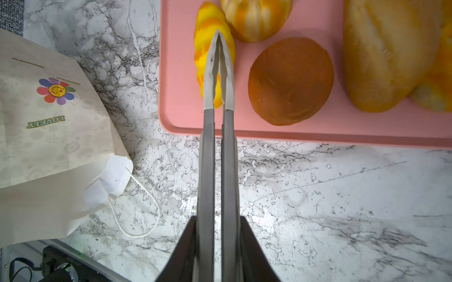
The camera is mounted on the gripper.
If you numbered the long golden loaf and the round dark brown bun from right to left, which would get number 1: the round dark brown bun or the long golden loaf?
The long golden loaf.
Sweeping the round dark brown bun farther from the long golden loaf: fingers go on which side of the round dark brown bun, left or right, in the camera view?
Right.
